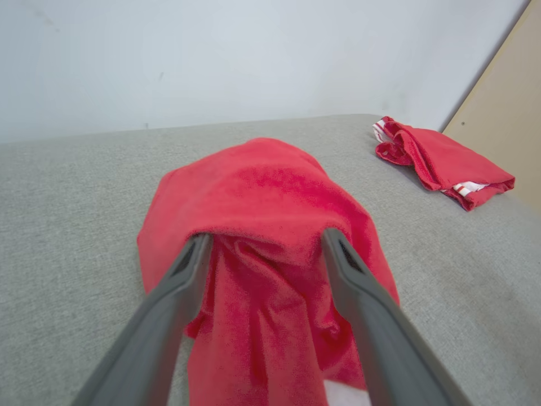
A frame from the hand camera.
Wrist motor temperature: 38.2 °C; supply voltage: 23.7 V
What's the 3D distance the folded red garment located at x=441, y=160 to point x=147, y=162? approx 0.372 metres
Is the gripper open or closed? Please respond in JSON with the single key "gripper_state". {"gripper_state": "open"}
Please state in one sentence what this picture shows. The picture shows a crumpled red cloth in front of two gripper fingers on a grey surface, with a folded red fabric item with white stripes lying further back on the right.
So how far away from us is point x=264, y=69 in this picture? 0.572 metres from the camera.
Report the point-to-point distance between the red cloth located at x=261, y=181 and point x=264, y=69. ~0.530 metres
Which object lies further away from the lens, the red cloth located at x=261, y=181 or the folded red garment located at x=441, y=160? Farther: the folded red garment
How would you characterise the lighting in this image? Bright, with a slightly washed-out look.
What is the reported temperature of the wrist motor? 38.2 °C
